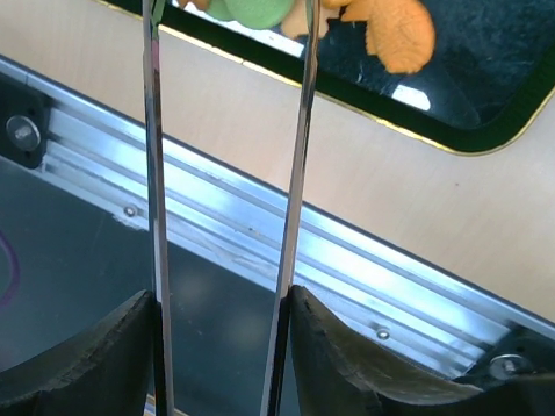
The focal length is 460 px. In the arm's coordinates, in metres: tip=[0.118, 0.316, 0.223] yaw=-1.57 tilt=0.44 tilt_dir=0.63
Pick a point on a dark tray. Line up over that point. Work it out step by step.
Dark tray: at (511, 38)
Where the gripper would land: (308, 129)
Gap right in the image ≈ 0.110 m
Gap up in the image ≈ 0.061 m
Image right, in the arm's axes = (cos(yaw), sin(yaw)) = (cos(-1.57), sin(-1.57)) = (0.001, -1.000)
Image up, in the arm's axes = (-sin(yaw), cos(yaw)) = (1.000, 0.001)
Move = gap right × image right + gap up × image up = 0.110 × (0.001, -1.000) + 0.061 × (1.000, 0.001) = (0.061, -0.110) m
Goal = tip + move = (0.118, 0.316) + (0.061, -0.110) = (0.179, 0.206) m
Distance to move = √(0.061² + (-0.110)²) = 0.126 m
Lined up to begin with (within 0.02 m)? 0.126 ≥ 0.02, so no
